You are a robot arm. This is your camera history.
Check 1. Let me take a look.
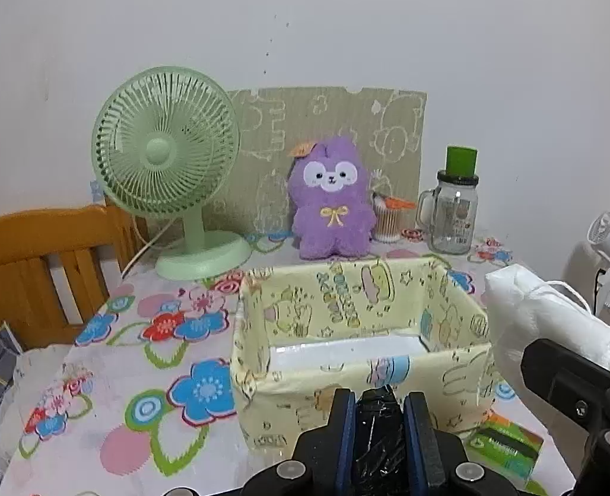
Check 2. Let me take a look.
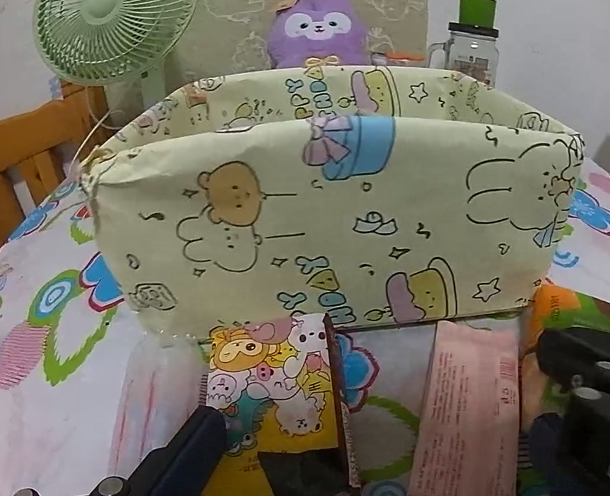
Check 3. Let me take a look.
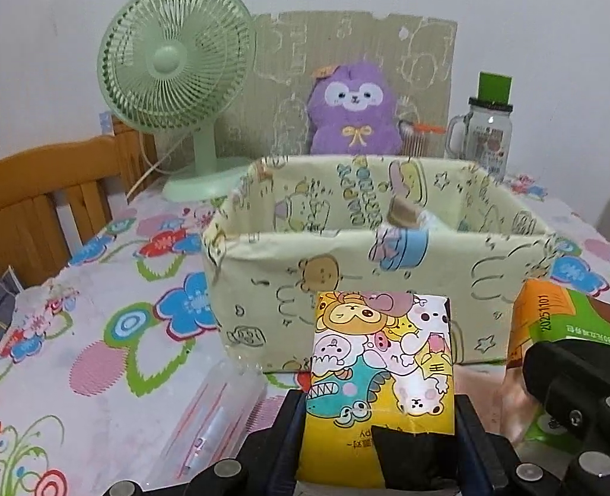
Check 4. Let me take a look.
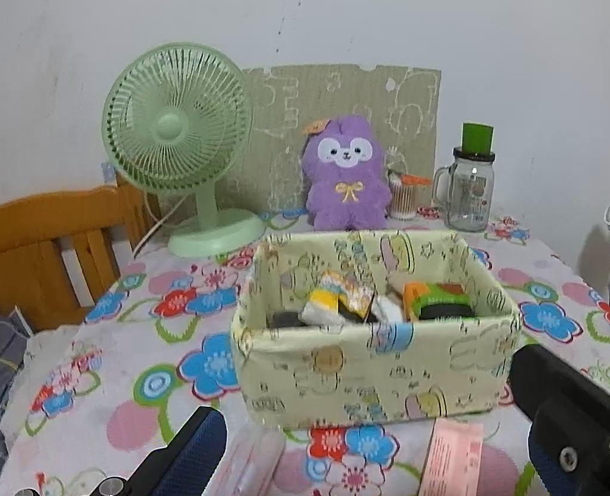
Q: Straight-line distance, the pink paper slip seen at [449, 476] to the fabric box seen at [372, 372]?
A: Around 3.6 inches.
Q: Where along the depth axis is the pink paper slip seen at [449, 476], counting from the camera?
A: Around 7.6 inches.
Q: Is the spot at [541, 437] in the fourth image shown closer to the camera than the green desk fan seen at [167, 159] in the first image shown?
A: Yes.
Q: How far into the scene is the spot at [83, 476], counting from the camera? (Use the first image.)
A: Around 9.2 inches.
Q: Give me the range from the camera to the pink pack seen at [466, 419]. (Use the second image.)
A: Around 4.5 inches.
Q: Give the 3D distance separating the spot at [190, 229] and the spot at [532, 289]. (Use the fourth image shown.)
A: Around 21.3 inches.
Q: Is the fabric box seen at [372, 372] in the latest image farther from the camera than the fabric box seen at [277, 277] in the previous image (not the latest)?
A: Yes.
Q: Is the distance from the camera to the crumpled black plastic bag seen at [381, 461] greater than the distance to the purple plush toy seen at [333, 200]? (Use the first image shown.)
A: No.
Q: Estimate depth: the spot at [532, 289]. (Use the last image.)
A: Around 16.1 inches.
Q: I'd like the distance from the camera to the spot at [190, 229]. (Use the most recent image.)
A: Around 24.2 inches.
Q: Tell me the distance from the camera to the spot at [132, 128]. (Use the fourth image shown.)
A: Around 17.2 inches.
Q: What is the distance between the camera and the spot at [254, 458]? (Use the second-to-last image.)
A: Around 3.1 inches.
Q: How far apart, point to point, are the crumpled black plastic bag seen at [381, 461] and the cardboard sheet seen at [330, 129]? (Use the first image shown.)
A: Around 25.1 inches.
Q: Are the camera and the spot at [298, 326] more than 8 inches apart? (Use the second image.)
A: No.
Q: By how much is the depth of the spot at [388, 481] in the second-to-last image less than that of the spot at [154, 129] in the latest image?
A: 13.8 inches.
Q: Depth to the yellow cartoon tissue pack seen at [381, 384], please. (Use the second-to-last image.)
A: Around 4.0 inches.
